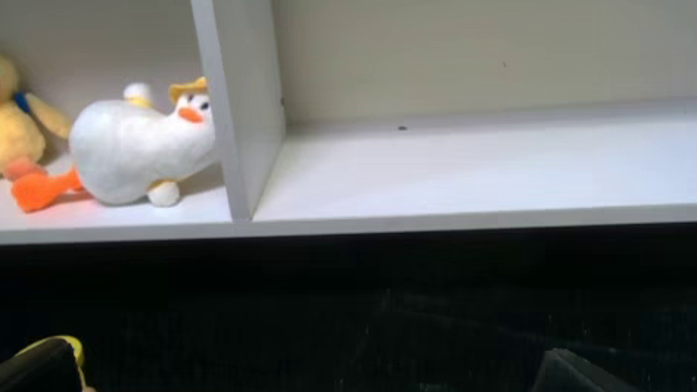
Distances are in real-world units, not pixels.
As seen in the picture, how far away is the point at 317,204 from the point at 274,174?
0.06 m

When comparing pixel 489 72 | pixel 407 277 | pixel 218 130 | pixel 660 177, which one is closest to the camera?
pixel 218 130

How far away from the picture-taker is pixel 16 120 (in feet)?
1.32

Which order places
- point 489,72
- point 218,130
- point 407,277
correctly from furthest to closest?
point 489,72 > point 407,277 > point 218,130

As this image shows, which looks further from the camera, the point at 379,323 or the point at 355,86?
the point at 355,86

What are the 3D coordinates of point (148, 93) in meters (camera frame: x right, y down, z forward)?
(-0.154, -0.079, 0.359)

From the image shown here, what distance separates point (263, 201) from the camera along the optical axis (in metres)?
0.34

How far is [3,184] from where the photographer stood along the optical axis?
0.39 m

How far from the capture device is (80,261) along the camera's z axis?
17.88 inches

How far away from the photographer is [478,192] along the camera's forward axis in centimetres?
33.1

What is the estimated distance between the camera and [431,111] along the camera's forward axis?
1.531ft

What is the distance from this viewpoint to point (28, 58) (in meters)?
0.42

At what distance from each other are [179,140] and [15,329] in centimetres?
22.1

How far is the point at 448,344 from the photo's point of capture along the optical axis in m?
0.34

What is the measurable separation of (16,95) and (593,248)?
517 mm

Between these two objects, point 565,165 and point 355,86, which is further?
point 355,86

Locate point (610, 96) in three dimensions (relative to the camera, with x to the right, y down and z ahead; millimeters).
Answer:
(236, -90, 459)

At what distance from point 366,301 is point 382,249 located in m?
0.07

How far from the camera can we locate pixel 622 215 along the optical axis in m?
0.30

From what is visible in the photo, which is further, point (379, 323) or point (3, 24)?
point (3, 24)

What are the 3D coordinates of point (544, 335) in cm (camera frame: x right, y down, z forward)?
(13.2, 9.5, 33.8)

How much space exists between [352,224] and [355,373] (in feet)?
0.32
